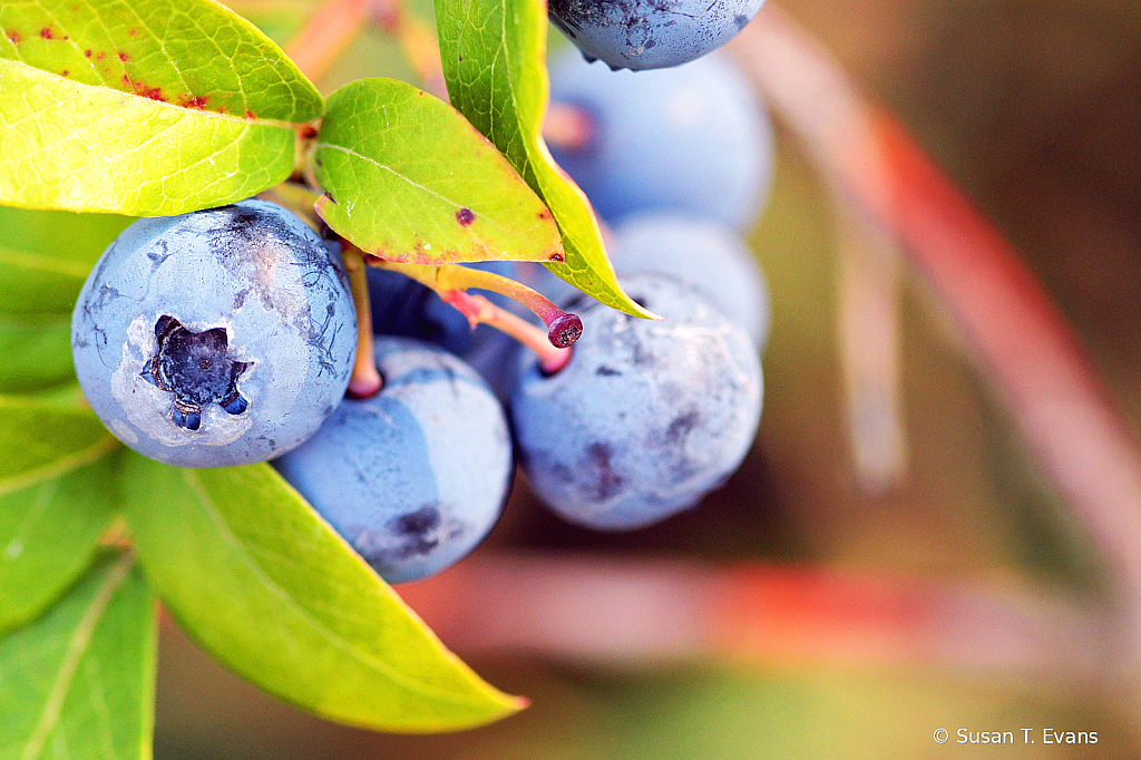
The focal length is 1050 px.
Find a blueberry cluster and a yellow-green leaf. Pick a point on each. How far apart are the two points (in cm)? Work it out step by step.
Blueberry cluster: at (437, 410), depth ≈ 5.5 cm
Yellow-green leaf: at (423, 182), depth ≈ 4.5 cm
Difference in the image plane ≈ 1.0 cm
Depth difference = 5.5 − 4.5 = 1.0 cm
Distance = √(difference in the image plane² + depth difference²) = √(1.0² + 1.0²) = 1.4 cm
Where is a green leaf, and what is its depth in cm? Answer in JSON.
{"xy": [295, 603], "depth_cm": 5.6}
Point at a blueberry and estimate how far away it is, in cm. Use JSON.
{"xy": [216, 334], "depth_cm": 4.5}
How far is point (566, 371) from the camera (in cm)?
5.9
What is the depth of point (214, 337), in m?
0.04
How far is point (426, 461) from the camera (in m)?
0.05
